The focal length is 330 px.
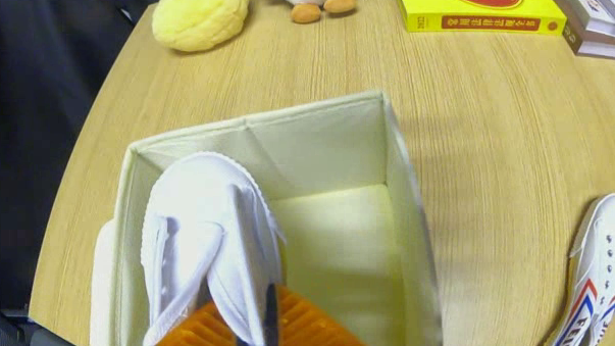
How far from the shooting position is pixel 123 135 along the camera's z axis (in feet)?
1.520

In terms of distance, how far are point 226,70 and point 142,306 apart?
38.7 centimetres

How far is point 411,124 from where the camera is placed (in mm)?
359

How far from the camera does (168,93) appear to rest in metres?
0.473

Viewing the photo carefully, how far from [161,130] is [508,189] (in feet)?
1.487

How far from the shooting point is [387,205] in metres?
0.304

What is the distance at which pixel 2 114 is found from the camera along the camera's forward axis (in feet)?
1.925

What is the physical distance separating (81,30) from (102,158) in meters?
0.580

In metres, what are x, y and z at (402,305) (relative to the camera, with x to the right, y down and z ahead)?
(0.087, 0.133, 0.266)

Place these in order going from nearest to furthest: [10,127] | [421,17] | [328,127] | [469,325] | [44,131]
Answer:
[328,127] → [469,325] → [421,17] → [10,127] → [44,131]

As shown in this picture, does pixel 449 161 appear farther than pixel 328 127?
Yes

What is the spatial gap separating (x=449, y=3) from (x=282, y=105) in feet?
0.949

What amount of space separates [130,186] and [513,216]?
0.343 m

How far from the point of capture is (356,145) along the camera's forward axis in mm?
246

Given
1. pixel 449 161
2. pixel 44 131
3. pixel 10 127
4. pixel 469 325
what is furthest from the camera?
pixel 44 131

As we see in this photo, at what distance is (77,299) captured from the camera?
36.5 cm

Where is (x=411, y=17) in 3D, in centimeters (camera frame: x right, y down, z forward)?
(14.8, -23.3, 39.1)

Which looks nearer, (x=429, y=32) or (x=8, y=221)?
(x=429, y=32)

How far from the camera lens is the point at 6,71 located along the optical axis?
568mm

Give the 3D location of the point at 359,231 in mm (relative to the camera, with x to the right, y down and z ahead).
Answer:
(49, 61, 301)

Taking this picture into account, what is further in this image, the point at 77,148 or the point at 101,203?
the point at 77,148

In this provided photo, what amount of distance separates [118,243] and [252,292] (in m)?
0.130

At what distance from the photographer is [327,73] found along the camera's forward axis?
0.415 meters
